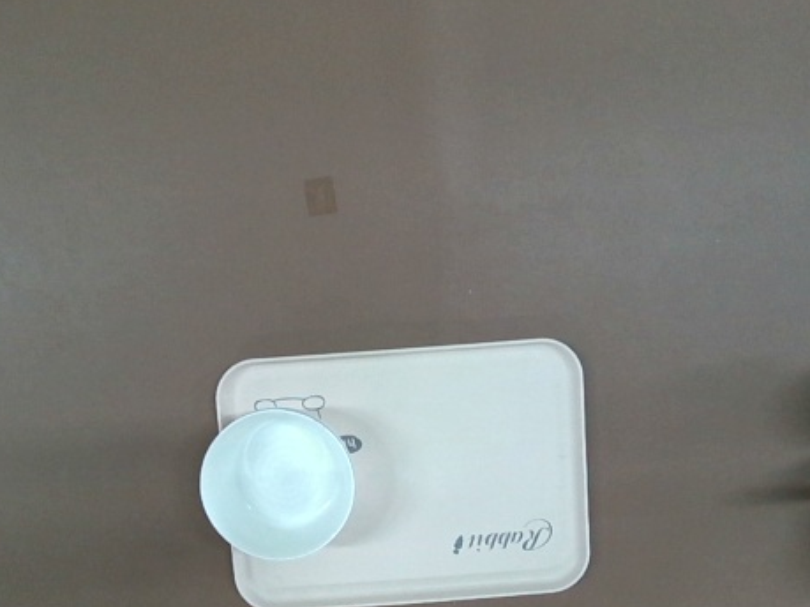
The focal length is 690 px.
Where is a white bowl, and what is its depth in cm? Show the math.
Position in the image: (277, 482)
Endpoints: (200, 485), (353, 485)
Size in pixels = 353 - 200 = 153 px
Actual size ≈ 11.8 cm
Distance = focal length * actual size / size in pixels = 690 * 11.8 / 153 = 53.2 cm
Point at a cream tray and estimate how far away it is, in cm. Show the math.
Position in the image: (491, 440)
Endpoints: (397, 350), (414, 602)
Size in pixels = sqrt((414 - 397)^2 + (602 - 350)^2) = 253 px
Actual size ≈ 22.0 cm
Distance = focal length * actual size / size in pixels = 690 * 22.0 / 253 = 60.0 cm
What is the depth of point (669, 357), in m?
0.575
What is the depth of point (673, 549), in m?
0.595
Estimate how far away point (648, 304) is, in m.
0.570
